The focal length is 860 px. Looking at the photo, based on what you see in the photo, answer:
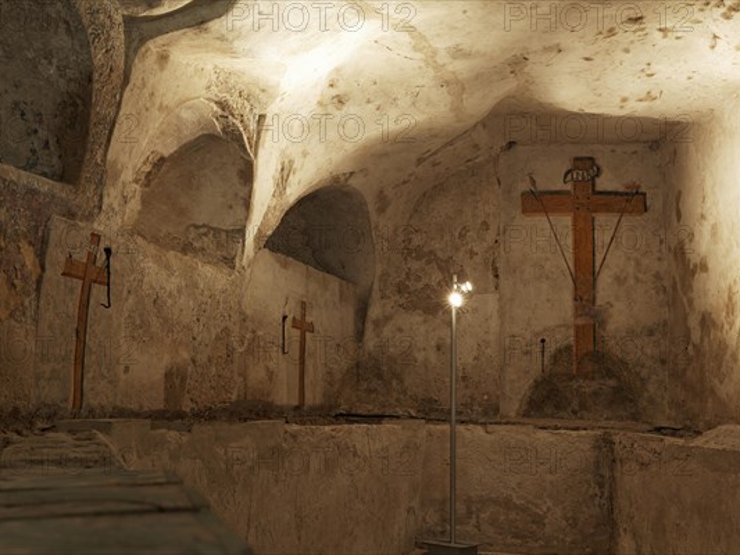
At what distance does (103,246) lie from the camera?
449 centimetres

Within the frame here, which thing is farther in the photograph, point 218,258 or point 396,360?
point 396,360

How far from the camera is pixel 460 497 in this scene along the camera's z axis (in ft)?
24.0

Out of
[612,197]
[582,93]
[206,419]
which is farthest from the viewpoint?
[612,197]

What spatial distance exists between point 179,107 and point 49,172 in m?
0.94

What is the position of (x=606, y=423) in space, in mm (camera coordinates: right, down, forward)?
(2173, 1349, 7938)

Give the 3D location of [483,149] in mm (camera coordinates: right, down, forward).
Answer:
(1082, -1221, 8182)

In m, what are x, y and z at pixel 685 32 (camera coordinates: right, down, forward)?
(2.12, -1.65, 5.80)

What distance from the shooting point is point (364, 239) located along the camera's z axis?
27.2 feet

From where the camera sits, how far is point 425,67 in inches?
236

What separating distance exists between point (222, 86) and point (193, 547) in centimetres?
425

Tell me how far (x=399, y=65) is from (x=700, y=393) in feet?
12.5

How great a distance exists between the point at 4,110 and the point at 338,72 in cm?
227

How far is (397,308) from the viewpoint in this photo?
8464mm

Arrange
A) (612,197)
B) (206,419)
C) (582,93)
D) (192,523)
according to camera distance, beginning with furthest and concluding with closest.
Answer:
(612,197) → (582,93) → (206,419) → (192,523)

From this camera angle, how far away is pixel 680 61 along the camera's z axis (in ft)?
20.6

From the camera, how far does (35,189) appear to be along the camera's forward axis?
3961 millimetres

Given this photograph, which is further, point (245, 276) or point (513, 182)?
point (513, 182)

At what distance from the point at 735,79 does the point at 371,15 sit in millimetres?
3077

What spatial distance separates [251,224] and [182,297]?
854 millimetres

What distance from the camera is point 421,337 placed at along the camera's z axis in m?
8.36

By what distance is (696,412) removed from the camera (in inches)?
291
